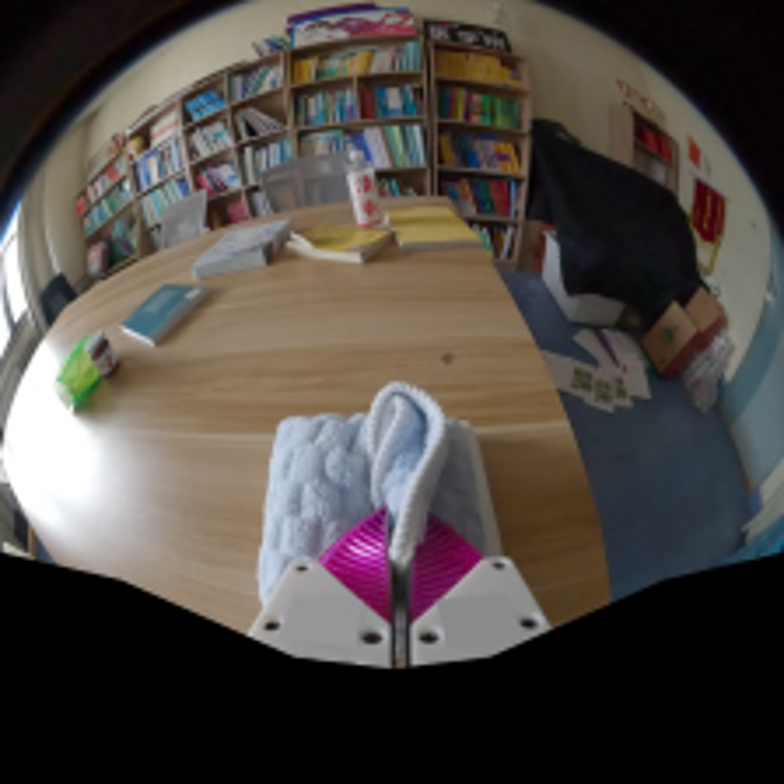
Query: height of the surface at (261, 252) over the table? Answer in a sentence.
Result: The surface at (261, 252) is 3.4cm above the table.
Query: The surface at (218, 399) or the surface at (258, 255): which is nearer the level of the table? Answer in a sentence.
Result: Of the surface at (218, 399) and the surface at (258, 255), the surface at (218, 399) is lower.
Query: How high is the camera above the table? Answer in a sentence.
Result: The lens's height over the table is 25.6cm.
